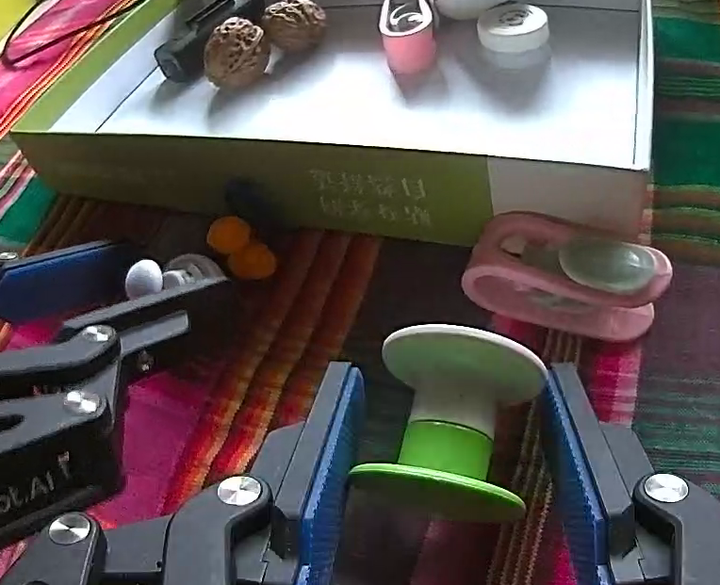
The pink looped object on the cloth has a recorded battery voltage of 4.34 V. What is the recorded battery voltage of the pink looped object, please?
4.34 V
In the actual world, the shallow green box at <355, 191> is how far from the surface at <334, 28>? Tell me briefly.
About 13.9 centimeters apart.
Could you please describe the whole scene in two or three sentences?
A robot gripper with blue-lined jaws is positioned around a green and white spool-shaped object above a colourful striped cloth. Behind it is a shallow box, green outside and white inside, holding two walnuts and some other small items. A pink looped object lies on the cloth to the right, and part of another gripper-like mechanism appears on the left.
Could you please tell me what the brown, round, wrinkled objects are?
Walnuts
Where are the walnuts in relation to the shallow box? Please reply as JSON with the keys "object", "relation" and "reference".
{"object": "walnuts", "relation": "in", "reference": "shallow box"}
